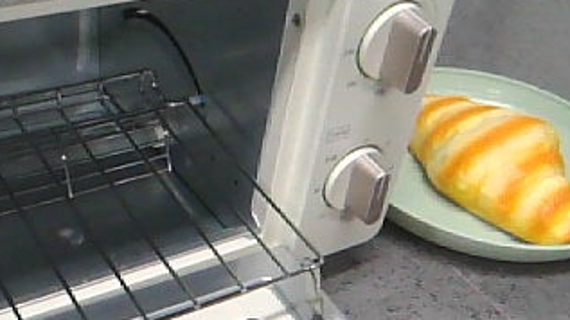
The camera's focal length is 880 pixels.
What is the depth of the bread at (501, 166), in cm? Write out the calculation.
Actual size ≈ 6.9 cm
Edges: (484, 219), (519, 113)
Apparent size = √((519 - 484)² + (219 - 113)²) = 112 px
Distance from the camera = focal length · actual size / apparent size = 880 · 6.9 / 112 = 54.2 cm
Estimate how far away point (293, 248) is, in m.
0.445
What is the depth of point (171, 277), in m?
0.419
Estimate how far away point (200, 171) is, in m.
0.479
